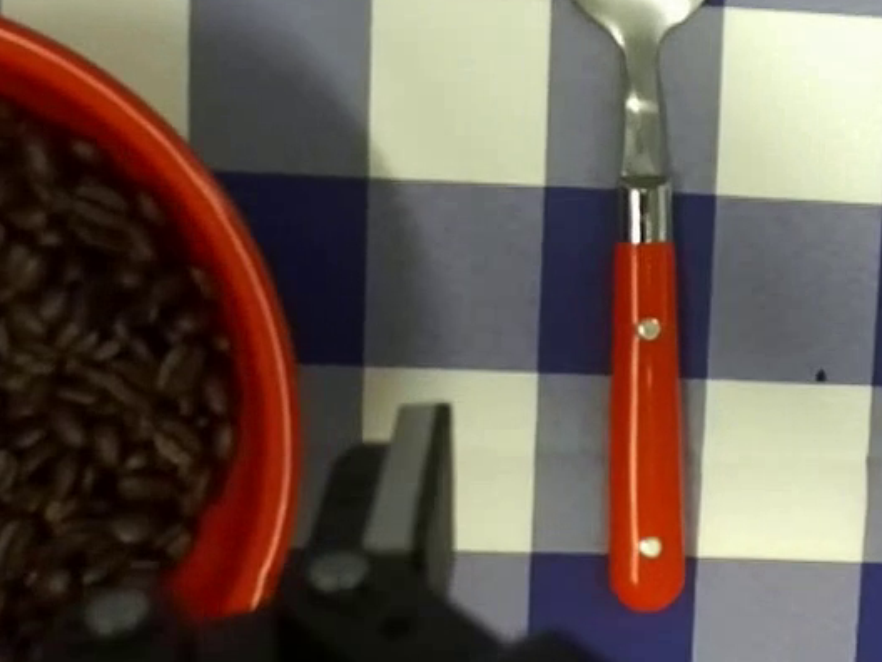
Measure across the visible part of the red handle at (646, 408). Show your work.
Physical size: about 8.7 cm
Edges: (646, 243), (646, 611)
Size in pixels = 611 - 243 = 368 px
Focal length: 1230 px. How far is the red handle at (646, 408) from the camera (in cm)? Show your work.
Depth = focal length * physical size / size in pixels = 1230 * 8.7 / 368 = 29.1 cm
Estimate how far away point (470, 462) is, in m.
0.29
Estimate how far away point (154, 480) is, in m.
0.27
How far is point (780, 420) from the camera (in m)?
0.30
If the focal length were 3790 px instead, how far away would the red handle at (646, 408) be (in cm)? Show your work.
Depth = focal length * physical size / size in pixels = 3790 * 8.7 / 368 = 89.6 cm
